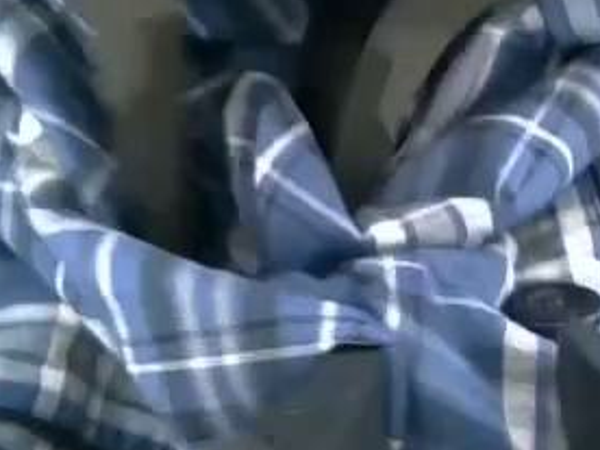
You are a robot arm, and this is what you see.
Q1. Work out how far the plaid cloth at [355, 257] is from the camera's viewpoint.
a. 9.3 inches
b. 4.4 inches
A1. b. 4.4 inches

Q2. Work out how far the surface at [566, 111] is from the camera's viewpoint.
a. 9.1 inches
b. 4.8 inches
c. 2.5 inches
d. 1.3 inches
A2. b. 4.8 inches

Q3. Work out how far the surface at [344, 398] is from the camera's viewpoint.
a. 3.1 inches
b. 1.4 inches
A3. a. 3.1 inches

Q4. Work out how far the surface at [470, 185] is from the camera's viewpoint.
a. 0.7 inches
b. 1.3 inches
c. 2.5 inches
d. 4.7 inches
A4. d. 4.7 inches

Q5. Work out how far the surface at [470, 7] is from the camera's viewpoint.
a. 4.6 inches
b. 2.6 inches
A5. a. 4.6 inches

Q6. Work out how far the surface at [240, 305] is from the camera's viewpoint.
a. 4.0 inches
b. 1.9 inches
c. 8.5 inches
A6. a. 4.0 inches

